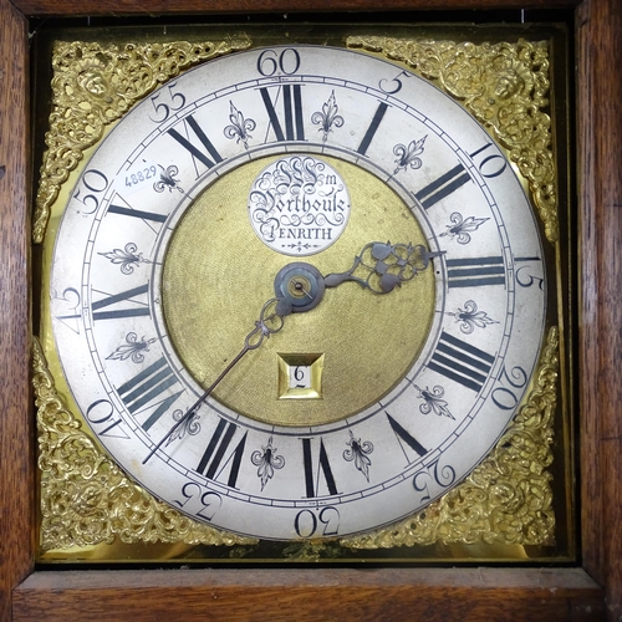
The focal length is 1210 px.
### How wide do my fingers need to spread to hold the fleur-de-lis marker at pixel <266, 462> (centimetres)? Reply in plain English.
A grasp on the fleur-de-lis marker at pixel <266, 462> requires a jaw opening of about 1.9 centimetres.

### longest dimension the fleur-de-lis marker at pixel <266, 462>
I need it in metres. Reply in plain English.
Judging from the image, the fleur-de-lis marker at pixel <266, 462> is about 0.029 metres long.

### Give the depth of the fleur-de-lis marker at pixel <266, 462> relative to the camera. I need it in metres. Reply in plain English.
The fleur-de-lis marker at pixel <266, 462> appears at a camera distance of 0.667 metres.

